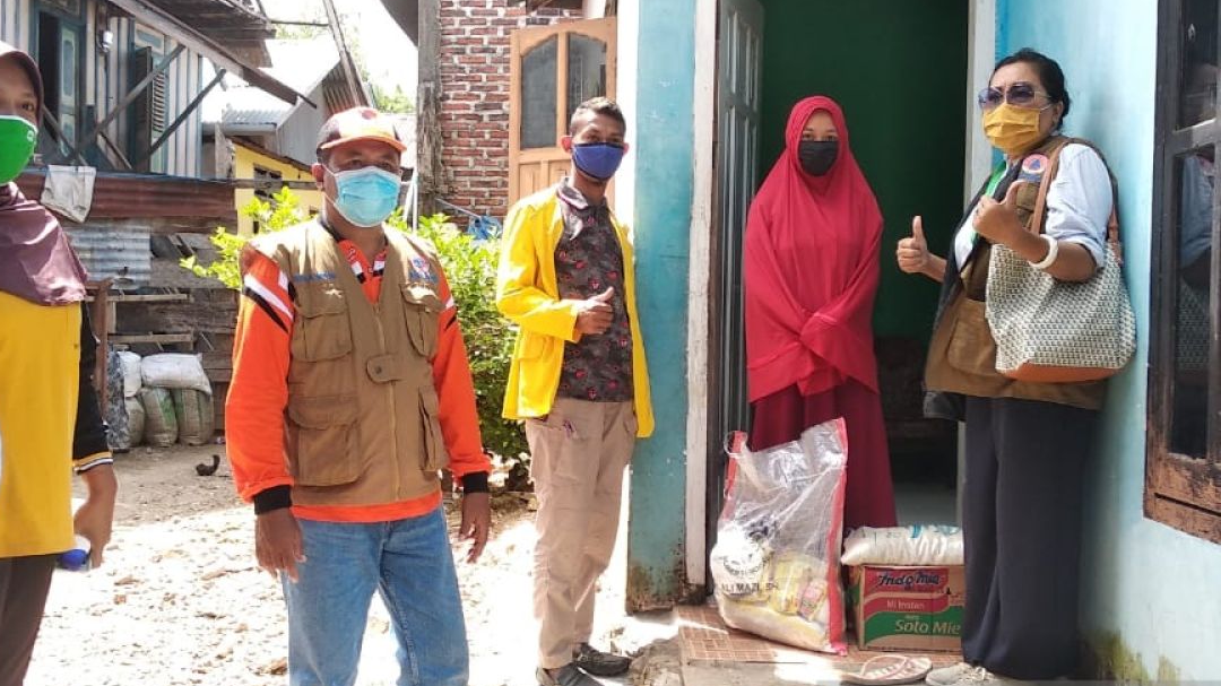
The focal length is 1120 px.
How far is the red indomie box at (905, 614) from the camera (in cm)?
373.8
